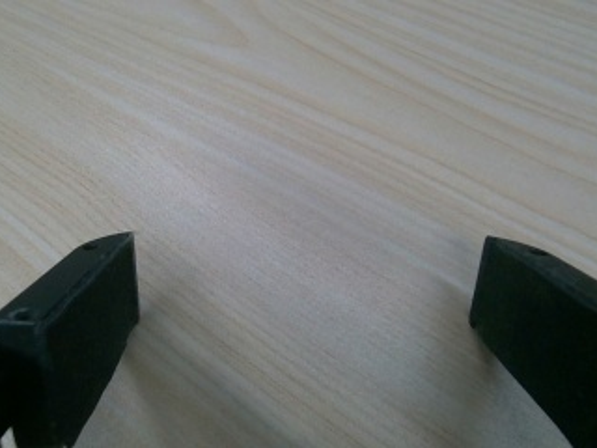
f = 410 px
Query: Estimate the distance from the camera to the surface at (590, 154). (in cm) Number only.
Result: 13.4
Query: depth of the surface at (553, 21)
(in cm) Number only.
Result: 16.5
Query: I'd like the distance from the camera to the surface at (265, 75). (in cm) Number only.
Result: 14.2
